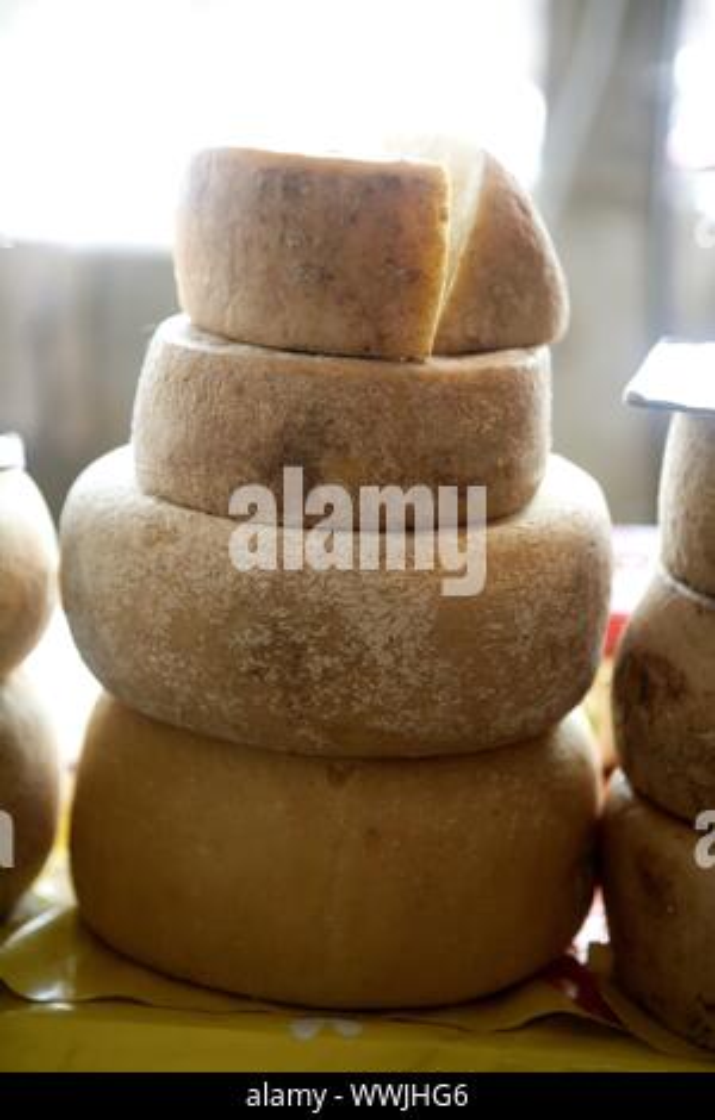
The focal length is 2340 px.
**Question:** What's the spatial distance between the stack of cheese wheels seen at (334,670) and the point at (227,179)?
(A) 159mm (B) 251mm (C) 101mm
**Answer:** B

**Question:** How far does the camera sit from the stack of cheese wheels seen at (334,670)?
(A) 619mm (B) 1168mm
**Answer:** B

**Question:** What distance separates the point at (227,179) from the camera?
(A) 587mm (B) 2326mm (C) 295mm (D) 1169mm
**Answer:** D

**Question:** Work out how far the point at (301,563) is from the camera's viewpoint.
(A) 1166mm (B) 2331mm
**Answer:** A

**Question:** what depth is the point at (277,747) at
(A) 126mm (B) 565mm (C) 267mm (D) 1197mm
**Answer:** D

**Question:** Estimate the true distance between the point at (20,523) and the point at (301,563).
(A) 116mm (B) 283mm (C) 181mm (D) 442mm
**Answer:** C

